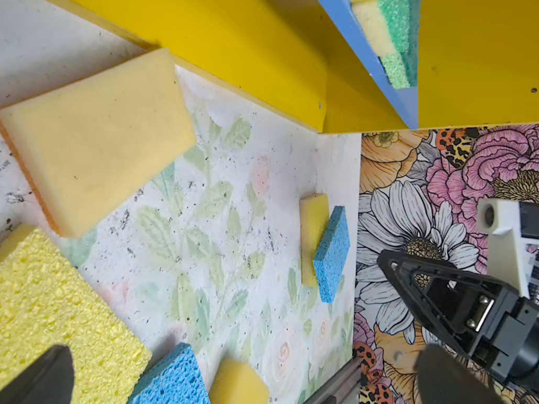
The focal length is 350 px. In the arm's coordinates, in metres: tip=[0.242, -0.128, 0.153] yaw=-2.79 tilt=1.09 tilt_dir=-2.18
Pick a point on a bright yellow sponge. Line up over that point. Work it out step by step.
Bright yellow sponge: pixel (27, 305)
Going straight down, the gripper lands at: (2, 294)
Error right in the image ≈ 0.011 m
Error up in the image ≈ -0.007 m
Image right, in the arm's axes = (cos(yaw), sin(yaw)) = (cos(-2.79), sin(-2.79)) = (-0.939, -0.344)
Image up, in the arm's axes = (-sin(yaw), cos(yaw)) = (0.344, -0.939)
Move = error right × image right + error up × image up = 0.011 × (-0.939, -0.344) + (-0.007) × (0.344, -0.939) = (-0.013, 0.003) m
Target = tip + move = (0.242, -0.128) + (-0.013, 0.003) = (0.229, -0.125) m
Length of the move = √((-0.013)² + 0.003²) = 0.013 m
Lined up before the move (within 0.02 m)? 0.013 < 0.02, so yes
